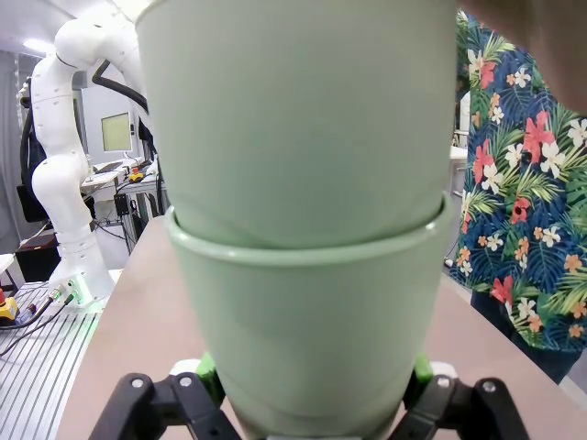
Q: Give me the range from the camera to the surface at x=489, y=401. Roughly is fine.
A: around 3 in
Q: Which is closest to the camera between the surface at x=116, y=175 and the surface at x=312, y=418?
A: the surface at x=312, y=418
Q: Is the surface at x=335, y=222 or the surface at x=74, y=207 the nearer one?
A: the surface at x=335, y=222
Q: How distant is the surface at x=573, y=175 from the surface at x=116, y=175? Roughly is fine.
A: around 95 in
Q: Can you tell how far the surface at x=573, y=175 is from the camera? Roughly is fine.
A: around 12 in
